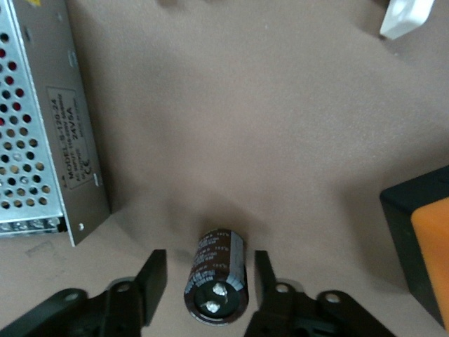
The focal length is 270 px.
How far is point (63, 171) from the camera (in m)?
0.12
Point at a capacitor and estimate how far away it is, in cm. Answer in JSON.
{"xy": [218, 277], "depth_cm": 11.6}
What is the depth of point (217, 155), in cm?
15.2
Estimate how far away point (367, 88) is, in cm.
14.1
